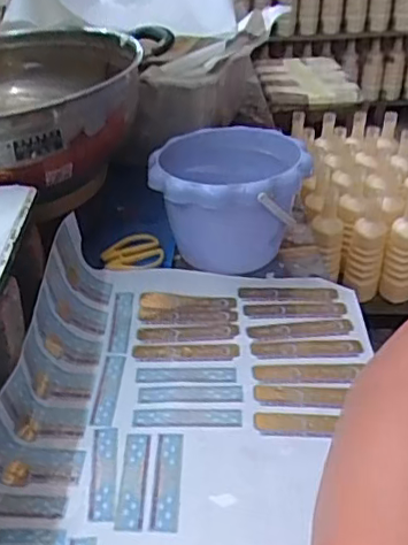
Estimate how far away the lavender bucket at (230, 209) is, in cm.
66.9
